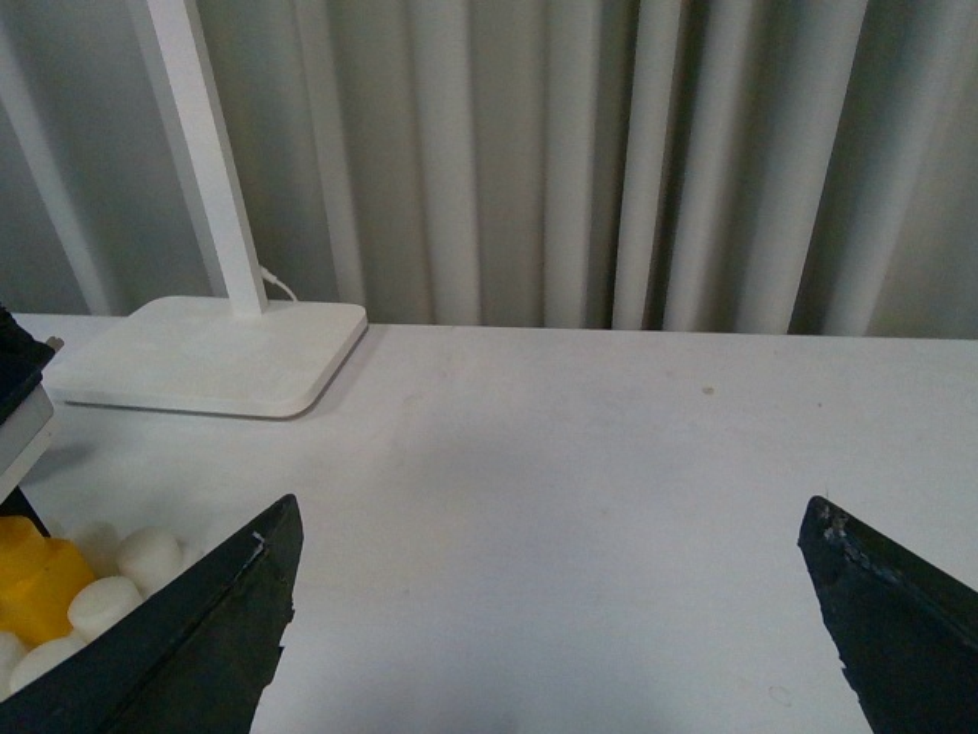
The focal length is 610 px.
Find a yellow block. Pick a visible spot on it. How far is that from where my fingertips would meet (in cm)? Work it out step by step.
Where the fingertips would meet: at (537, 511), depth ≈ 10.0 cm
Yellow block: at (42, 569), depth ≈ 25.7 cm
Ahead = object depth − fingertip depth = 25.7 − 10.0 = 15.7 cm
Right of the fingertips ≈ -19.9 cm
Down from the fingertips ≈ 6.1 cm
Straight-line distance = √(ahead² + right² + down²) = √(15.7² + (-19.9)² + 6.1²) = 26.1 cm
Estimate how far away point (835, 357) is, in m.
0.484
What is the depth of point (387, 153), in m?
0.528
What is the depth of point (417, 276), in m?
0.588
